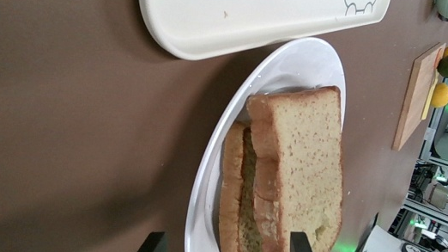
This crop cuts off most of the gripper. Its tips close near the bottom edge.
Would you say the plate at column 304, row 64 is left or right of the gripper?
Answer:
Right
how far is the hand from the bread at column 296, row 126 at the finger tips
Answer:
4.0 inches
The plate at column 304, row 64: how far in front of the fingers, along the direction the hand points?
Answer:
4.3 inches
